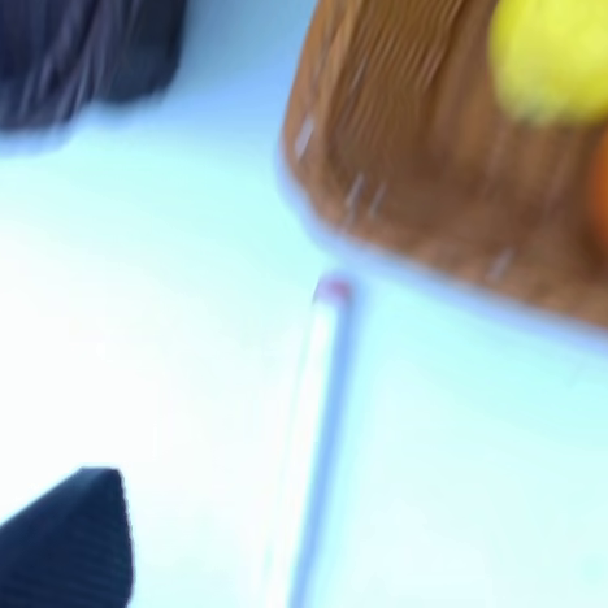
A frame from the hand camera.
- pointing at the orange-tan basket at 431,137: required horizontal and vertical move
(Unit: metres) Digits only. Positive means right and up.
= (+0.01, +0.02)
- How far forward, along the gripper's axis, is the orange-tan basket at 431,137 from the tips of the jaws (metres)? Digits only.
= 0.19
